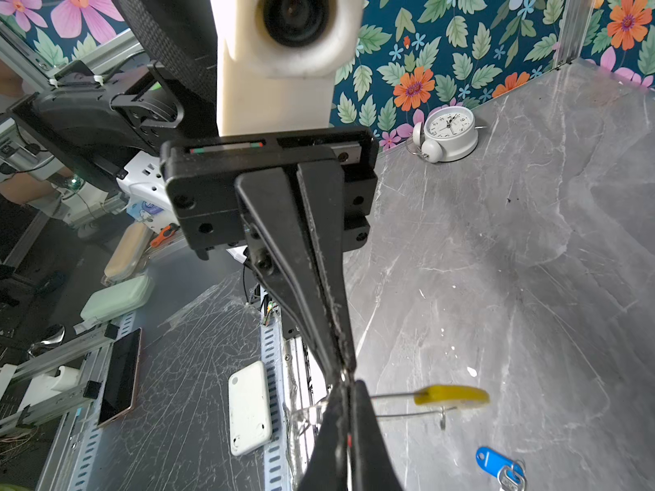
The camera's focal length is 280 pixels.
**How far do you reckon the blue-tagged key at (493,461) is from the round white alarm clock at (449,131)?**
~52.3 cm

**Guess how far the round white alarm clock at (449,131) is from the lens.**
~55.6 cm

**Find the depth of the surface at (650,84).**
~48.3 cm

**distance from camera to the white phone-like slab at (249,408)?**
~43.5 cm

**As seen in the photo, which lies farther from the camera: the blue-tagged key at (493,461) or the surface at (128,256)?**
the surface at (128,256)

